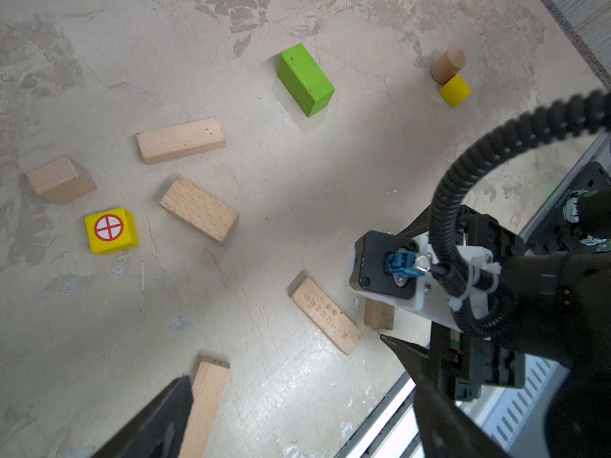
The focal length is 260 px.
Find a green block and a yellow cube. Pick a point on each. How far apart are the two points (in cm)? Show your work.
Green block: at (306, 81), depth: about 27.0 cm
Yellow cube: at (109, 226), depth: about 21.0 cm
Difference in the image plane: about 21.4 cm
Depth difference = 27.0 - 21.0 = 6.0 cm
Distance = sqrt(difference in the image plane^2 + depth difference^2) = sqrt(21.4^2 + 6.0^2) = 22.2 cm
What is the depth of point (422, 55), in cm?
35.9
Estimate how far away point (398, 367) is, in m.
0.265
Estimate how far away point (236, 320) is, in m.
0.237
